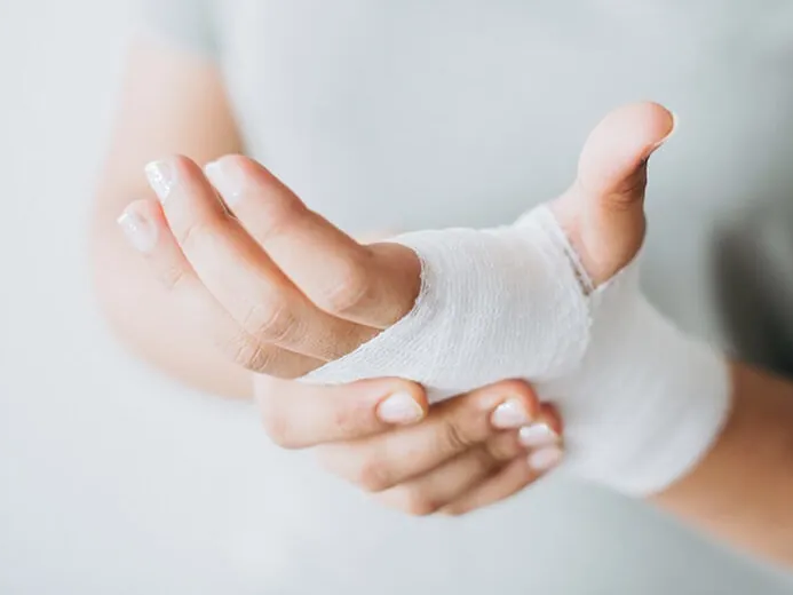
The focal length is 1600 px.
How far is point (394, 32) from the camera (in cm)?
66.5
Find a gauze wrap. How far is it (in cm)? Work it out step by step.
Position in the image: (554, 350)
Opposite edges: (393, 240), (719, 426)
Size in the image = sqrt((719 - 393)^2 + (426 - 240)^2) = 375 px
Physical size: about 13.0 cm
Depth = focal length * physical size / size in the image = 1600 * 13.0 / 375 = 55.5 cm
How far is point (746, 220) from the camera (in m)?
0.725
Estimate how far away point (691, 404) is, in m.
0.645
